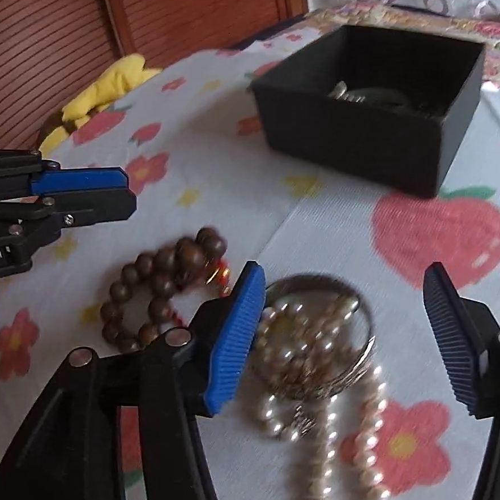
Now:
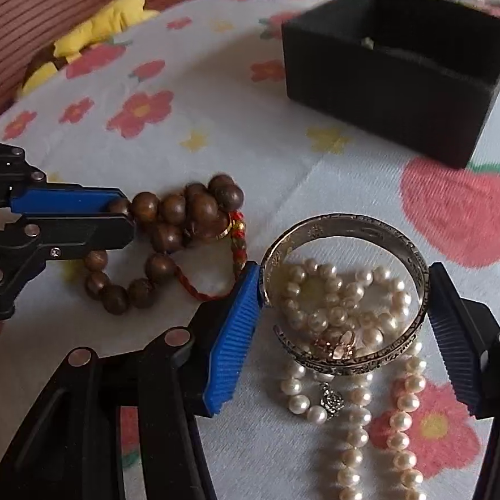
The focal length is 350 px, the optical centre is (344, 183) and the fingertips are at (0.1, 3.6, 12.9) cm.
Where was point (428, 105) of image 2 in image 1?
[387, 142]
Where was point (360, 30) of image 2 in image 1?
[334, 75]
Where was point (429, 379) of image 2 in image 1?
[393, 401]
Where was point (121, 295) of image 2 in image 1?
[134, 342]
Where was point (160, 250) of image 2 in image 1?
[159, 295]
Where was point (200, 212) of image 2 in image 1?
[187, 261]
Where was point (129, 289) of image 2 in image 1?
[139, 335]
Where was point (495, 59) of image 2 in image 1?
[455, 86]
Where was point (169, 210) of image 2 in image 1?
[163, 260]
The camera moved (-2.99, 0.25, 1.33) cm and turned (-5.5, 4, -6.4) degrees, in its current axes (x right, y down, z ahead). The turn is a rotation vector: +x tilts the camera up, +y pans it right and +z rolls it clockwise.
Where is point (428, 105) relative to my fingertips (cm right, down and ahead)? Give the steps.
Match in image 1: (387, 142)
Lens distortion: small
Corrected for the turn = (387, 142) rotated by (5.5, -4, 6.4) degrees = (369, 112)
Disparity in x = 369 - 428 = -59 px
Pixels from centre = 369 - 344 = 25 px
Depth = (focal length · move right - pixels from centre · move ahead) / disparity = (350 · (-2.99) - 25 · 1.33) / (-59) = (-1046.5 - 33.25) / (-59) = -1079.75 / (-59) = 18.3 cm
Right of the camera ≈ 4.6 cm
Down from the camera ≈ -4.3 cm
From the fingertips = (right, down, depth) - fingertips = (4.6, -4.3, 18.3) - (0.1, 3.6, 12.9) = (4.5, -7.9, 5.4) cm
Would the fingertips close on that exact spot? no
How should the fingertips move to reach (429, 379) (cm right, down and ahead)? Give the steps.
Match in image 1: (393, 401)
Lens distortion: too large to triangulate
Estimated depth ≈ 11.8 cm
Right of the camera ≈ 3.3 cm
Down from the camera ≈ 7.7 cm
From the fingertips = (right, down, depth) - fingertips = (3.3, 7.7, 11.8) - (0.1, 3.6, 12.9) = (3.2, 4.1, -1.1) cm
Would the fingertips close on that exact spot? no
